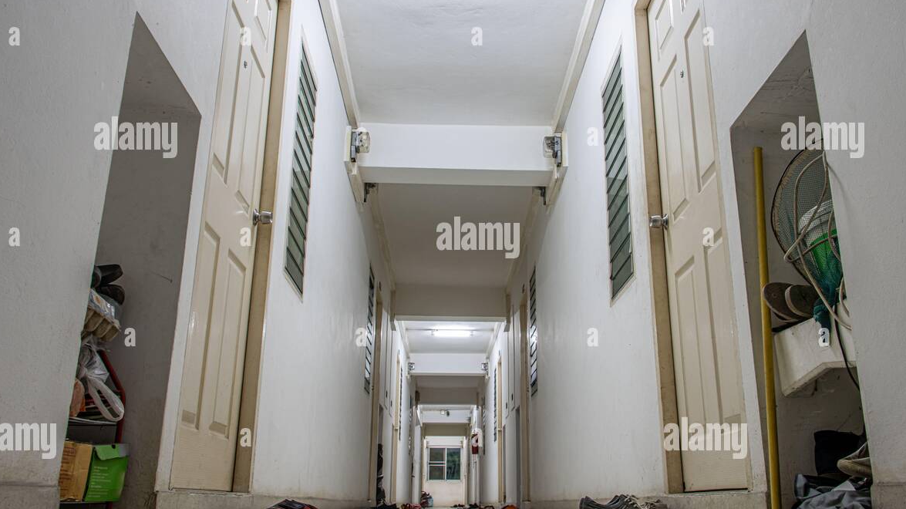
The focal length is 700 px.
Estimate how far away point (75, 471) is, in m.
2.020
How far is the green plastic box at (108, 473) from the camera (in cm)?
216.6
